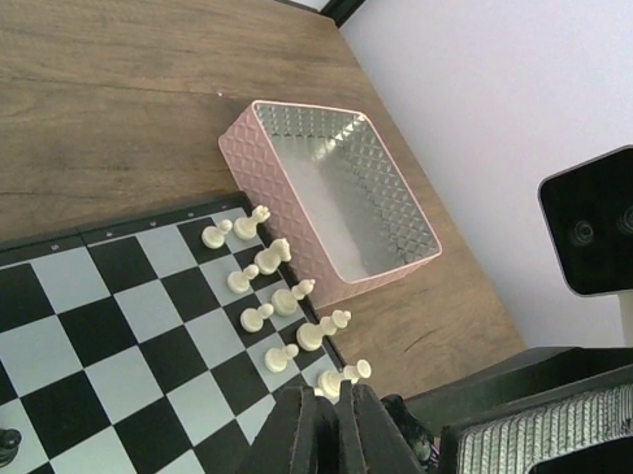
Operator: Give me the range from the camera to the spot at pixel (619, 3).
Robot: Roughly 56.6 cm.
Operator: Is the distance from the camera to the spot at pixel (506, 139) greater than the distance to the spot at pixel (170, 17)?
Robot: Yep
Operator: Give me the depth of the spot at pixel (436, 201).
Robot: 66.1 cm or so.
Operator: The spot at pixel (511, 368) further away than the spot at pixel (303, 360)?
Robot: Nope
